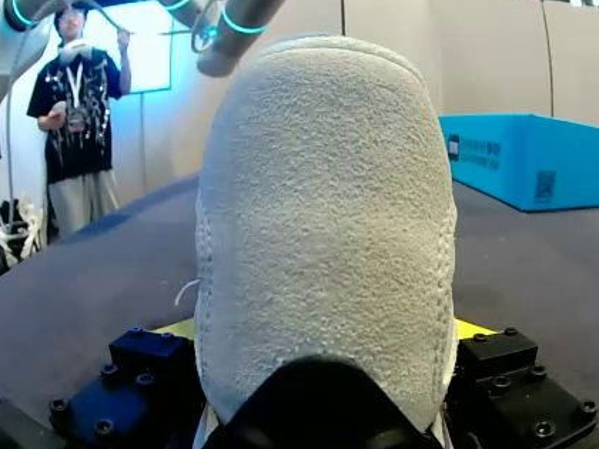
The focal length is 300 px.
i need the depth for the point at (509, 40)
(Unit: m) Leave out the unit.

1.26

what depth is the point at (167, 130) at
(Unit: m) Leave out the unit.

1.75

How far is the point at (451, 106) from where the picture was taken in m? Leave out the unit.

1.55

